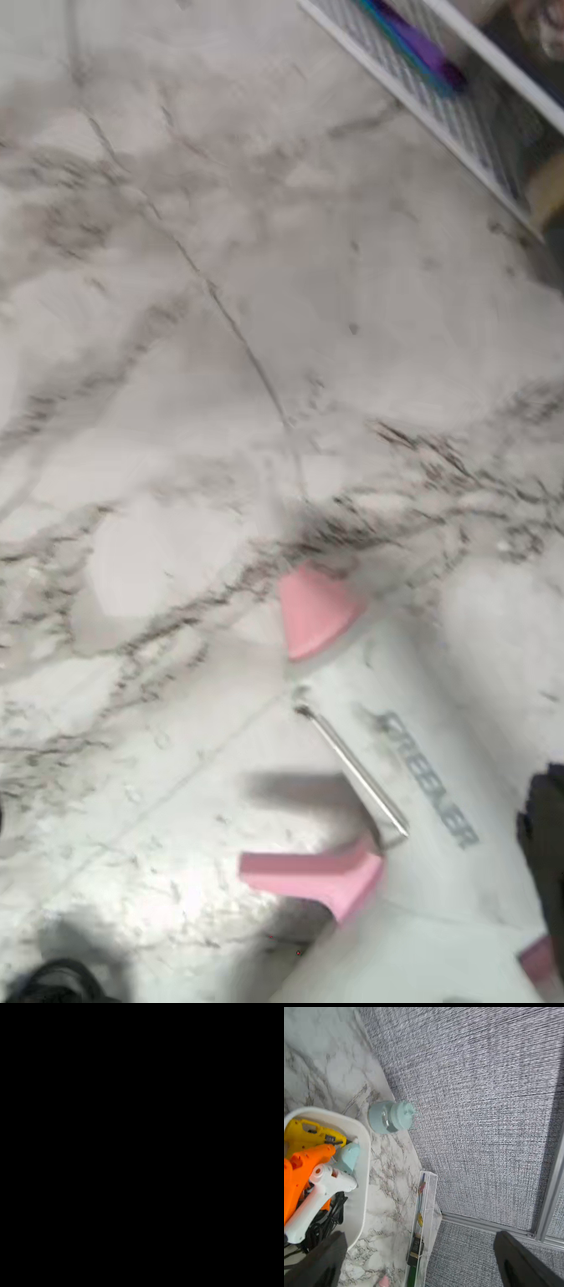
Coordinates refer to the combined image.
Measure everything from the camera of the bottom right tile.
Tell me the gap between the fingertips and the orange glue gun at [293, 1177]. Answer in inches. 7.9
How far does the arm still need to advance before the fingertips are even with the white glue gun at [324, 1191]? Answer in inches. 5.0
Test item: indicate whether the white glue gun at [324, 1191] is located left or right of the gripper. left
